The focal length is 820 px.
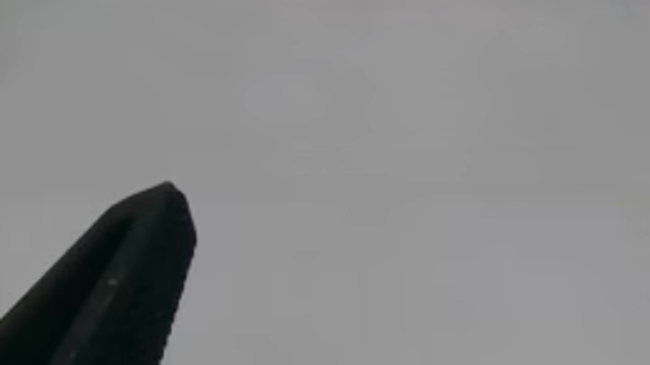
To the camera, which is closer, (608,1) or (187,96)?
(187,96)

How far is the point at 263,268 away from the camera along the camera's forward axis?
311 mm

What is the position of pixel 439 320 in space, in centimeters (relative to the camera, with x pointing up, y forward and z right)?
(-4.9, 28.6, 4.1)

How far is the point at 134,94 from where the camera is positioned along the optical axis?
0.404 metres

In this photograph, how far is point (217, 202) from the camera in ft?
1.121

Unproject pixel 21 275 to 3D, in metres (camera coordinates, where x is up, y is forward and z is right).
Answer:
(-0.035, 0.315, -0.109)

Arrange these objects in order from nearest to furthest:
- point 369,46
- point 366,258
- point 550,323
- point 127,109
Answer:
1. point 550,323
2. point 366,258
3. point 127,109
4. point 369,46

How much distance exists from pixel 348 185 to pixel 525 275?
0.086 metres

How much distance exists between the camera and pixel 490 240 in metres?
0.316

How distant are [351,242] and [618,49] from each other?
200 mm

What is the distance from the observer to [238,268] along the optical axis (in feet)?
1.022

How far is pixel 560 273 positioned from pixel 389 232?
6.9cm

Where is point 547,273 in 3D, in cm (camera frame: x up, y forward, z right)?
(-3.4, 30.1, 8.5)

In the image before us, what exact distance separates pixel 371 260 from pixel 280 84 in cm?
12.8

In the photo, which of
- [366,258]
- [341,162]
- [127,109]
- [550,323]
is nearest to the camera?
[550,323]

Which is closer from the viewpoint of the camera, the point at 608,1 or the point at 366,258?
the point at 366,258

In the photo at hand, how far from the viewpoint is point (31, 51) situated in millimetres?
437

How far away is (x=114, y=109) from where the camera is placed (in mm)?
396

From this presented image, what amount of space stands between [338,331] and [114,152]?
142 millimetres

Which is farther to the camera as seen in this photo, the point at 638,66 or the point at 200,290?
the point at 638,66

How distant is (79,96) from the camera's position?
0.404 m

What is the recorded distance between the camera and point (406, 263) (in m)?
0.309

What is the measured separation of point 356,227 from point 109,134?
0.125 m
